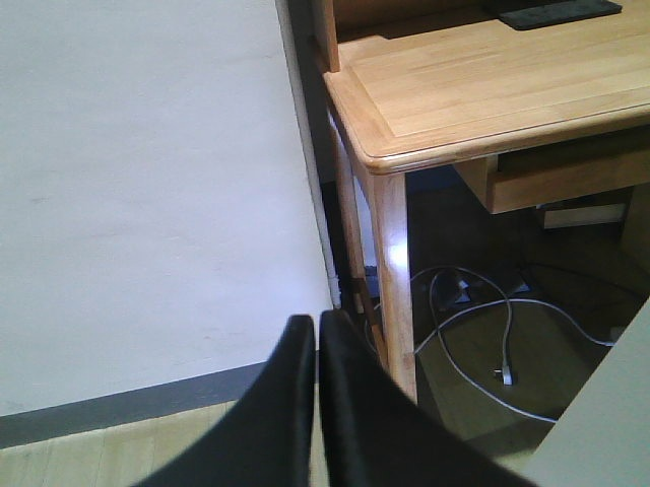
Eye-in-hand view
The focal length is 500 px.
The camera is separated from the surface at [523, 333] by 1.28 m.
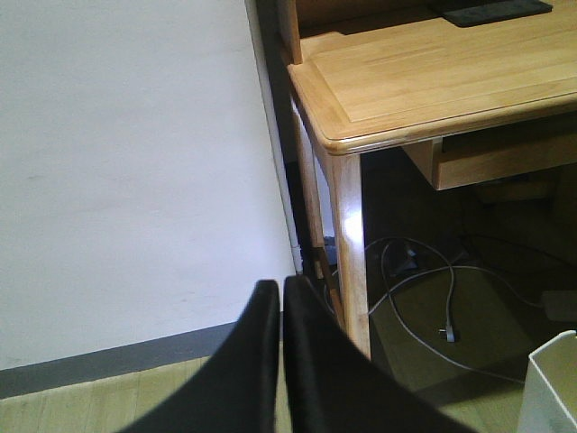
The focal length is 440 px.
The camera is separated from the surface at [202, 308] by 1.12 m.
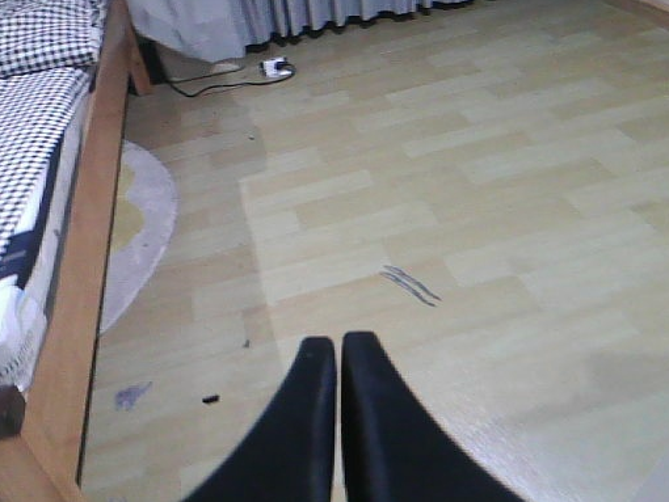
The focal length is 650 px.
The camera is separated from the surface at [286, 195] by 1.90 m.
